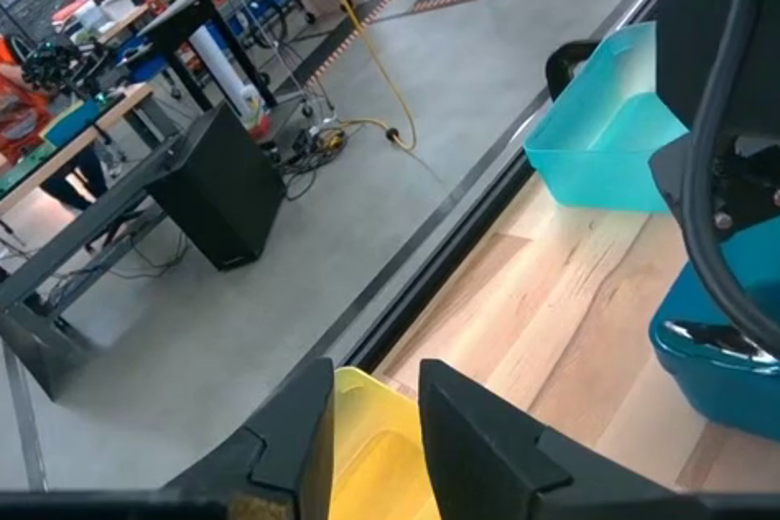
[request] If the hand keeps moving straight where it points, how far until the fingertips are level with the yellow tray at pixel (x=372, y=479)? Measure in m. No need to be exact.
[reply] 0.22
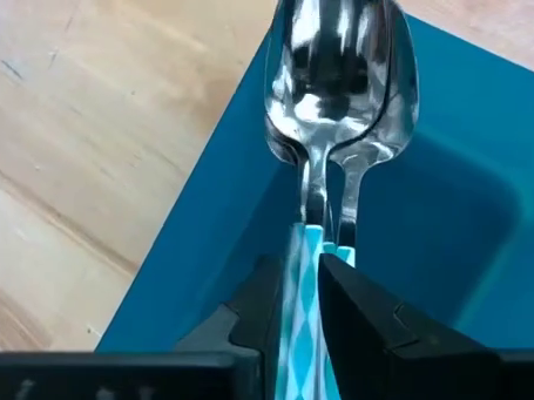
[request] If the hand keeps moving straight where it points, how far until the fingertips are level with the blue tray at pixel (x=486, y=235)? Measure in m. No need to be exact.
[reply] 0.06
